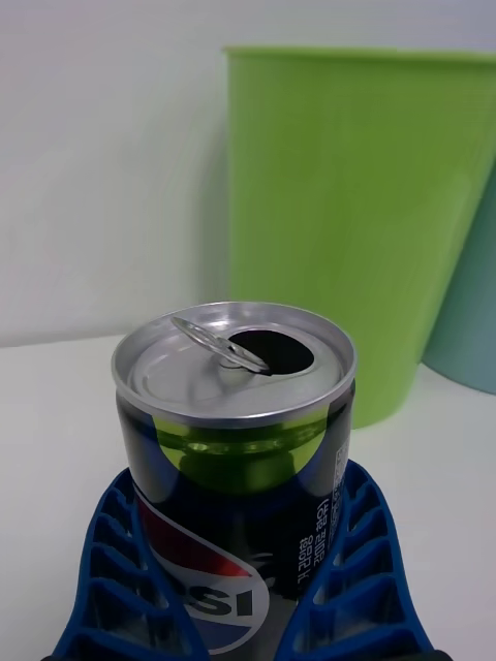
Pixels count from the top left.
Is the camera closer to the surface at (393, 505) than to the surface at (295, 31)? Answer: yes
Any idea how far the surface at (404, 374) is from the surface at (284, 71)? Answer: 19.7 cm
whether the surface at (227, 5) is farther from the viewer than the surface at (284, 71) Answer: yes
